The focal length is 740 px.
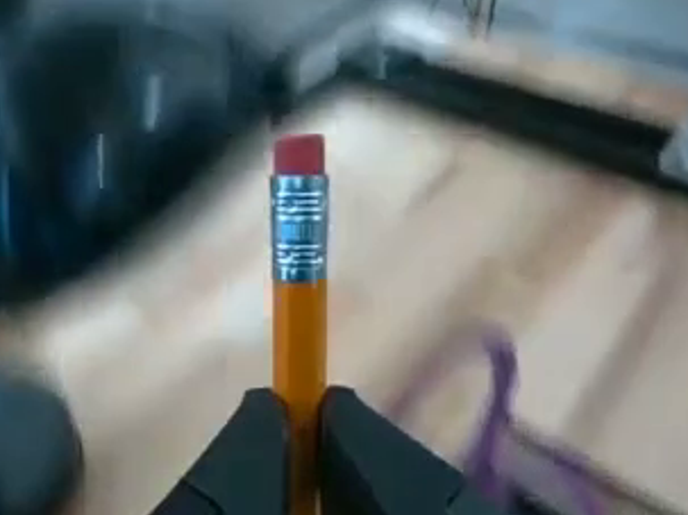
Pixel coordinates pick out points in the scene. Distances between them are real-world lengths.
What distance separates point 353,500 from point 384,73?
2.283 feet

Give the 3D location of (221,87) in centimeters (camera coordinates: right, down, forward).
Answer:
(-3.8, -5.2, 22.4)

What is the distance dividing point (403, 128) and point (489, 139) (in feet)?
0.250

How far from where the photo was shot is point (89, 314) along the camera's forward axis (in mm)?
479

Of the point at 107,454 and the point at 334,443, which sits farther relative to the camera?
the point at 107,454

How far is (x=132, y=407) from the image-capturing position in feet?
1.380

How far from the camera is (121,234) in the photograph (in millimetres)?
211

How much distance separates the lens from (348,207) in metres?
0.591

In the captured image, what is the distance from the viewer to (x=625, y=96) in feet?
2.379

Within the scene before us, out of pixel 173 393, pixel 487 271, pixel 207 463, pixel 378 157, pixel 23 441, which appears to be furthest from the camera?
pixel 378 157

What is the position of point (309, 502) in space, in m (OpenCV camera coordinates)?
(-0.005, 0.031, 0.093)

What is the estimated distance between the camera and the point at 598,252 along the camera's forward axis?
22.27 inches

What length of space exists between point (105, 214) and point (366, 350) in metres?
0.285

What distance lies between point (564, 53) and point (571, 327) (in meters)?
0.390

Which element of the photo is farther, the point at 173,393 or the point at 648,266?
the point at 648,266

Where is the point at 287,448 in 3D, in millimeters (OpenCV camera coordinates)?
(-7, 22, 84)

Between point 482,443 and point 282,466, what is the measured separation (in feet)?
1.193

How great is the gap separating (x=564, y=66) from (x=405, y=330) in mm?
402

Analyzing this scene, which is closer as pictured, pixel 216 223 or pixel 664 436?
pixel 664 436

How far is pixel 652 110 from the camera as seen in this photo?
2.321 feet

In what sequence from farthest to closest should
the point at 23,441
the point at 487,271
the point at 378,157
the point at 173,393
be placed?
the point at 378,157 → the point at 487,271 → the point at 173,393 → the point at 23,441

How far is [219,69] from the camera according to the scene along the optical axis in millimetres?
226

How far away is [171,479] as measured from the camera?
38.6cm
